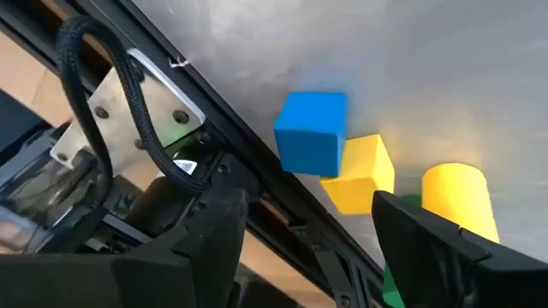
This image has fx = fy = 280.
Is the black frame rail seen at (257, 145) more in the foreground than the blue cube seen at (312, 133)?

nope

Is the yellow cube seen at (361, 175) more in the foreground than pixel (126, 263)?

nope

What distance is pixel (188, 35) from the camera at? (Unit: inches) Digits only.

5.6

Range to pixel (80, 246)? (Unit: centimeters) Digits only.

11.5

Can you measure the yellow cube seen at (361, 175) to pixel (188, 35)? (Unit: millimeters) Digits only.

113

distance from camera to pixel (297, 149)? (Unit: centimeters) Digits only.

13.3

